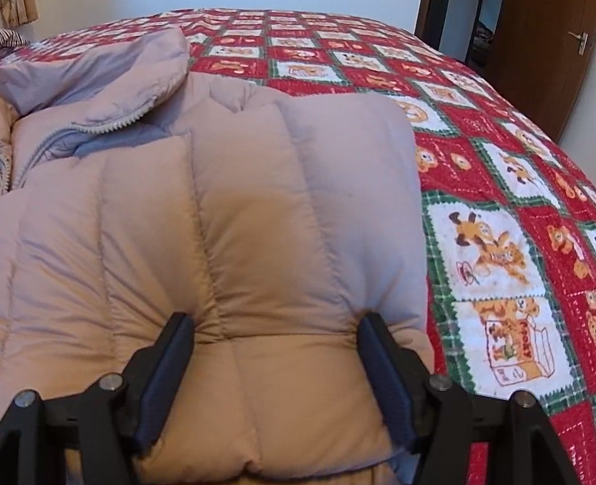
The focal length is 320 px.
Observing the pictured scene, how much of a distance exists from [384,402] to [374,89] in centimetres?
33.2

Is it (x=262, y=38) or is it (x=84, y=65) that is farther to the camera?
(x=262, y=38)

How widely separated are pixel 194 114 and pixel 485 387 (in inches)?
8.80

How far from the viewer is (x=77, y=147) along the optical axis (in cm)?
16.4

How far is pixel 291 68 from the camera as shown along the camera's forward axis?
0.349m

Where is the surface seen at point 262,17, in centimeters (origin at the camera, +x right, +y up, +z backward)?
(-8.8, 64.7, -73.7)

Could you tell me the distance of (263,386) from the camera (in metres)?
0.091

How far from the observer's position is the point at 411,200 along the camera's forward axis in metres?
0.118

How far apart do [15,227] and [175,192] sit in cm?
8.8

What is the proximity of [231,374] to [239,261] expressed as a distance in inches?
1.52

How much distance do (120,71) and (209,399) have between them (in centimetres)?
29.8

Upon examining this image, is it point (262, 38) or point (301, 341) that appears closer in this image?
point (301, 341)

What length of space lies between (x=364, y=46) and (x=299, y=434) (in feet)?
1.955

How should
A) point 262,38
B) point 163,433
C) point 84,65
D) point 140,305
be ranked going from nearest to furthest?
point 163,433, point 140,305, point 84,65, point 262,38

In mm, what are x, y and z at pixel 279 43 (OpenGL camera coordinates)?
(-25, 337, -459)

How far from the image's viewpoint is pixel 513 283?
149mm

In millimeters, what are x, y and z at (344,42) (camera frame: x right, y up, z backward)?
(93, 368, -498)

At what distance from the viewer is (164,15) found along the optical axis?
0.799m

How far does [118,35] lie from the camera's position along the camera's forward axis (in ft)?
1.836

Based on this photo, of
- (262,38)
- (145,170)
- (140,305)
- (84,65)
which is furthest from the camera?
(262,38)

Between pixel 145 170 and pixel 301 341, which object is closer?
pixel 301 341

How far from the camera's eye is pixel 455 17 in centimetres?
267.5

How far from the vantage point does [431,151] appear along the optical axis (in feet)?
0.782
